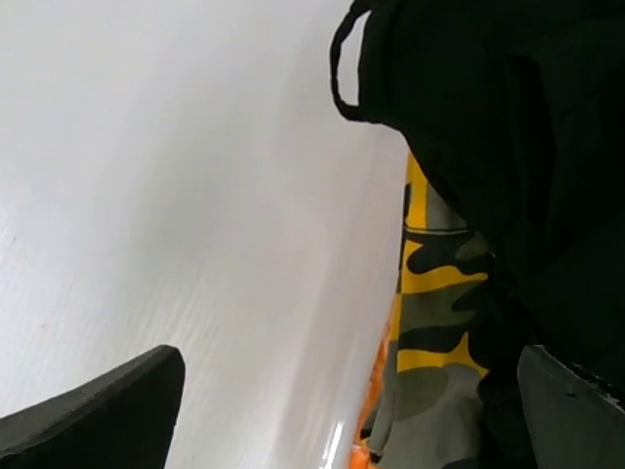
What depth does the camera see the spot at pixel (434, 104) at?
about 188 millimetres

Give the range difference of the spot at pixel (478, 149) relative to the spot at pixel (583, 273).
about 26 millimetres

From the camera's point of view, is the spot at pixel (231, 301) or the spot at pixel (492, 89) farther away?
the spot at pixel (231, 301)

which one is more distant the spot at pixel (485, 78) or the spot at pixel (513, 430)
the spot at pixel (513, 430)

